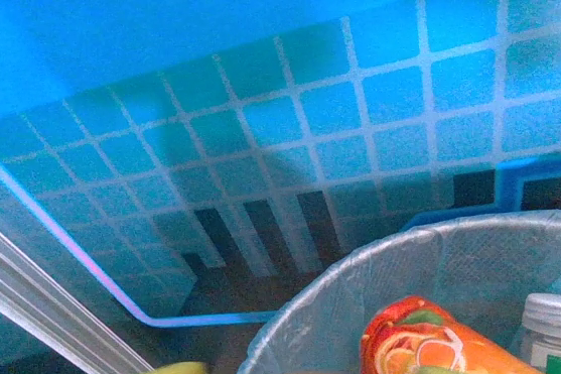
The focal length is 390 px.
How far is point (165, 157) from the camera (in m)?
0.277
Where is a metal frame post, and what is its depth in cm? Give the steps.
Pixel: (41, 313)
Edge pixels: (29, 333), (66, 292)
Apparent span = sqrt((66 - 29)**2 + (333 - 292)**2) = 55 px
Real span ~ 5.4 cm
Depth = focal length * real span / apparent span = 390 * 5.4 / 55 = 38.3 cm
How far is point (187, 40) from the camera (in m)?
0.218
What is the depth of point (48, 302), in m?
0.408
